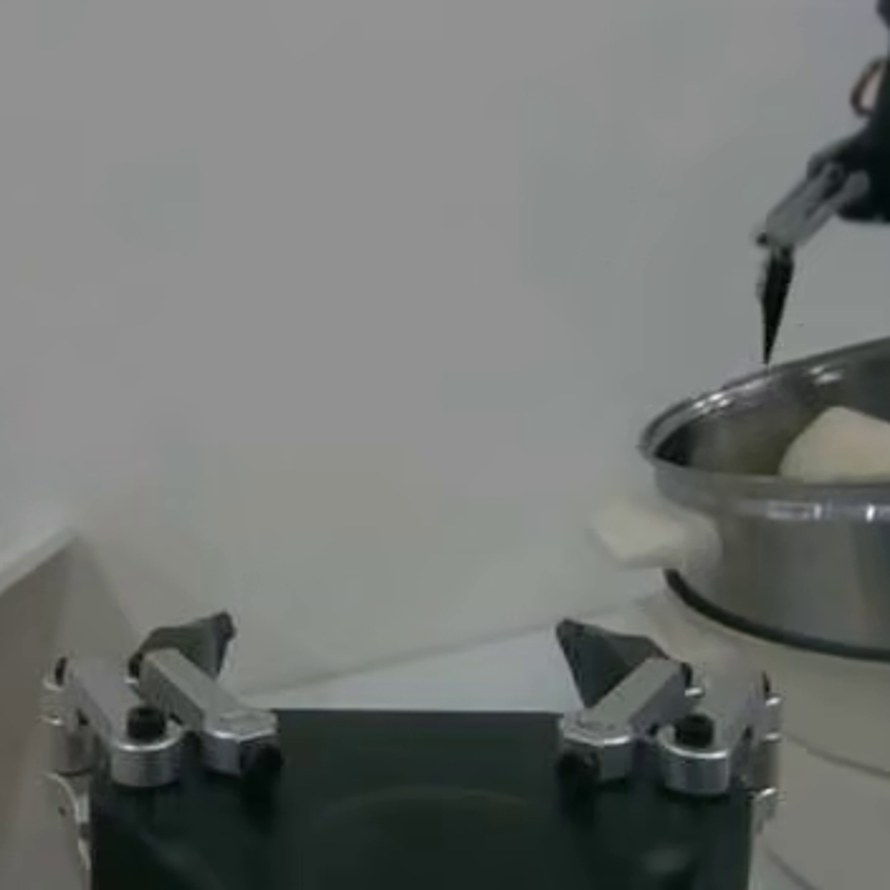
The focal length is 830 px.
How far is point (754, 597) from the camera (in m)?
0.342
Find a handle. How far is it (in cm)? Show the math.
Location: (656, 537)
Edge pixels: (595, 534), (716, 534)
Span in the image = 716 - 595 = 121 px
Real span ≈ 5.5 cm
Distance from the camera = focal length · real span / span in the image = 830 · 5.5 / 121 = 37.7 cm
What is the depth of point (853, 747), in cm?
33.4
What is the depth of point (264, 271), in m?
0.742
